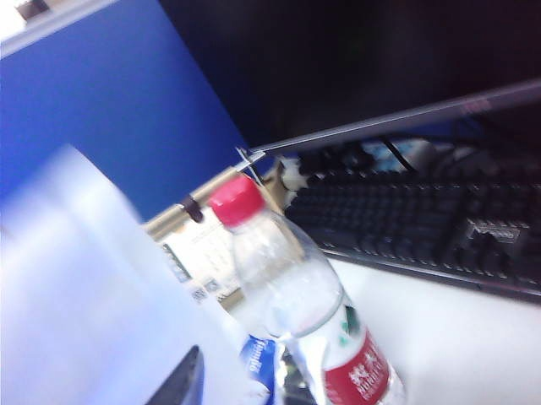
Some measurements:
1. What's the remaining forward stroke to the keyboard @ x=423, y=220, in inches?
11.0 inches along the approach axis.
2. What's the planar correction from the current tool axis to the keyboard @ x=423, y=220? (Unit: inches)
It's 6.3 inches right and 5.9 inches down in the gripper's frame.
